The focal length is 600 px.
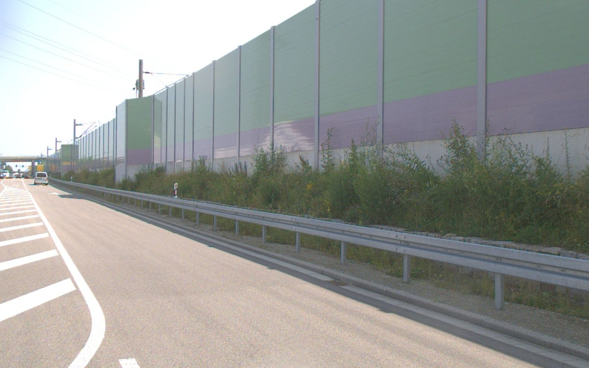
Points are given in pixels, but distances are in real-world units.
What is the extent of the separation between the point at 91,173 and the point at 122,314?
2676 inches

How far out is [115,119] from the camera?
5866cm

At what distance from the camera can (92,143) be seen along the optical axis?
248 ft

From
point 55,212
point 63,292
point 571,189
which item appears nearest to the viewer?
point 63,292

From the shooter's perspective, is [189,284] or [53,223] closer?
[189,284]

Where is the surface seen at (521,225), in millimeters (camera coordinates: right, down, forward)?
(3677, 642, 9698)

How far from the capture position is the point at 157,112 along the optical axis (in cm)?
4126

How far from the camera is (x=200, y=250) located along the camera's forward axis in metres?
13.2

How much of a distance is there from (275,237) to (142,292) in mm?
7297

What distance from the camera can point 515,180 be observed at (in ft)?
32.5

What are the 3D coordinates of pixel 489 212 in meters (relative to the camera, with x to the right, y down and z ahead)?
(3.42, 0.48, 10.52)

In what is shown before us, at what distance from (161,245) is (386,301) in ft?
24.6

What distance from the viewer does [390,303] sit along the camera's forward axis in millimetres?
7819

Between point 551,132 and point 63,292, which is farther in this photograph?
point 551,132

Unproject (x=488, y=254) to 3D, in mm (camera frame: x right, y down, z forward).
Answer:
(2485, 864, 7684)

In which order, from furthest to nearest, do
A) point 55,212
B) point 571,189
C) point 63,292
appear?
1. point 55,212
2. point 571,189
3. point 63,292

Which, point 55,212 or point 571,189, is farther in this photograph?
point 55,212

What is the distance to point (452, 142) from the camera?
1315 centimetres

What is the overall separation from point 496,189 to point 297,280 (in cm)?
376

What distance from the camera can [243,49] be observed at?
25.5 meters

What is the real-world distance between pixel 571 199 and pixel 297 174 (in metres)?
10.8

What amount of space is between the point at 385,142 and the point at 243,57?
1169 centimetres

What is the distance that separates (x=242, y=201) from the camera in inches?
773
